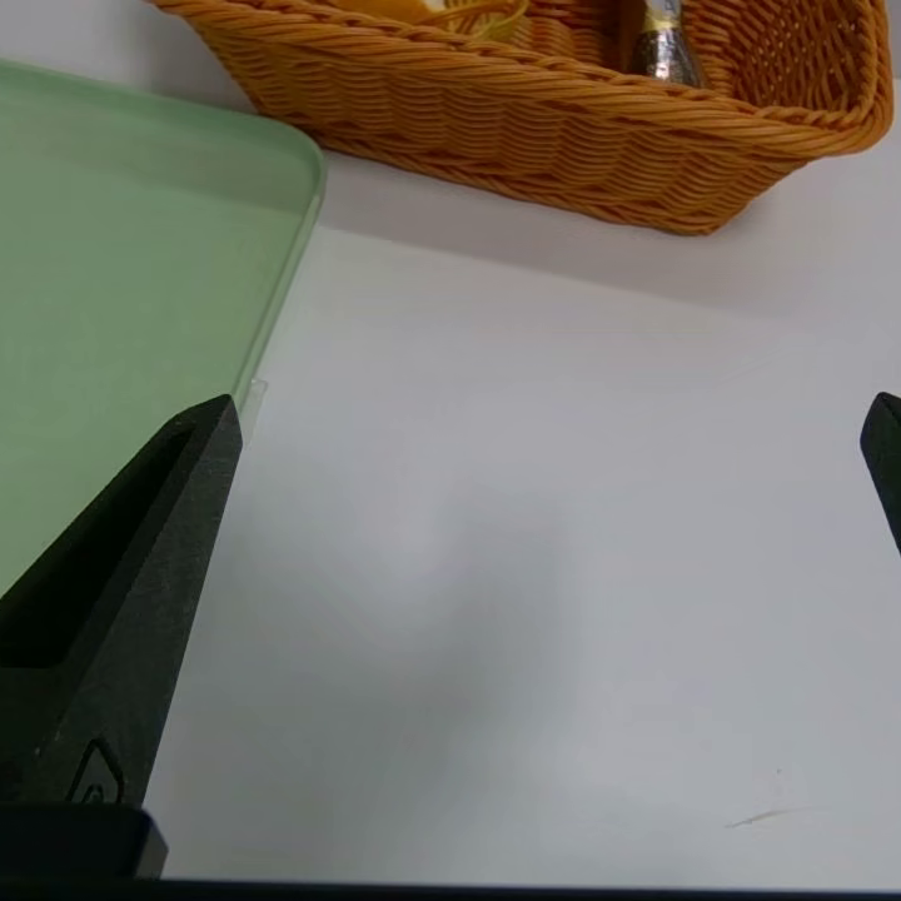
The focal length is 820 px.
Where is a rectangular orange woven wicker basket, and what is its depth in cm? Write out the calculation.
Location: (513, 120)
Opposite edges: (272, 117), (891, 117)
Size in the image = 891 - 272 = 619 px
Physical size ≈ 25.4 cm
Depth = focal length · physical size / size in the image = 820 · 25.4 / 619 = 33.6 cm
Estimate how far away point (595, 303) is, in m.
0.351
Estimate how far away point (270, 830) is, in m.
0.236
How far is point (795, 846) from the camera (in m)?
0.252
